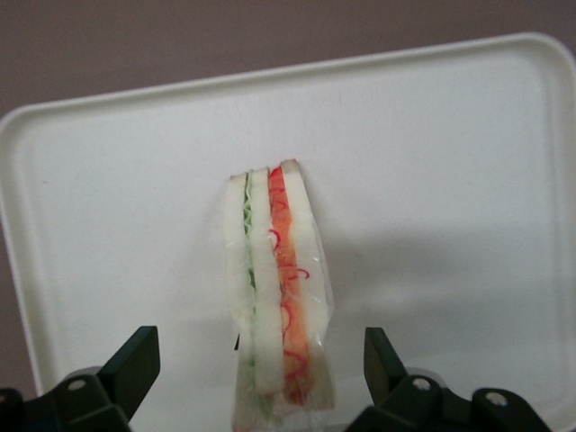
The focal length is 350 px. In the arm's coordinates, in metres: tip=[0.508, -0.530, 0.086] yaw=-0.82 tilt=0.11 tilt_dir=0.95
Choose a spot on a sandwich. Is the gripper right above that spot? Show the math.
Sandwich: pixel (274, 288)
Spot straight below the gripper: (264, 332)
Gap right in the image ≈ 0.005 m
Gap up in the image ≈ 0.019 m
Image right, in the arm's axes = (cos(yaw), sin(yaw)) = (cos(-0.82), sin(-0.82)) = (0.682, -0.731)
Image up, in the arm's axes = (-sin(yaw), cos(yaw)) = (0.731, 0.682)
Move = gap right × image right + gap up × image up = 0.005 × (0.682, -0.731) + 0.019 × (0.731, 0.682) = (0.017, 0.009) m
New position = tip + move = (0.508, -0.530) + (0.017, 0.009) = (0.525, -0.521) m
Length of the move = √(0.017² + 0.009²) = 0.019 m
Lined up (within 0.02 m)? 0.019 < 0.02, so yes
